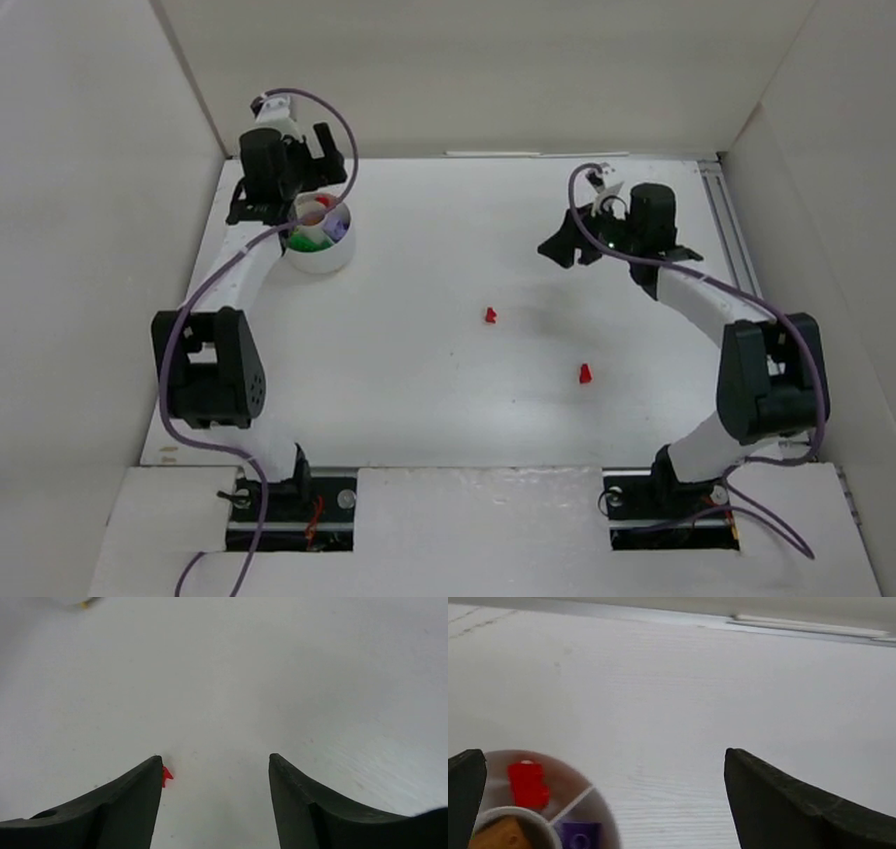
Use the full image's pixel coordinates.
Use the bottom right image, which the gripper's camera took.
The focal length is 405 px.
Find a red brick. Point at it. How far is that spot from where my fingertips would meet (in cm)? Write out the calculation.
Where the fingertips would meet: at (602, 758), depth ≈ 14.9 cm
Red brick: at (528, 782), depth ≈ 27.5 cm
Forward = object depth - fingertip depth = 27.5 - 14.9 = 12.6 cm
Right of the fingertips ≈ -5.5 cm
Down from the fingertips ≈ 3.1 cm
Total distance = sqrt(forward^2 + right^2 + down^2) = sqrt(12.6^2 + (-5.5)^2 + 3.1^2) = 14.1 cm
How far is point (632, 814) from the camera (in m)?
0.372
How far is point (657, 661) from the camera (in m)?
0.439
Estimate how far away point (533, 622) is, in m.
0.426
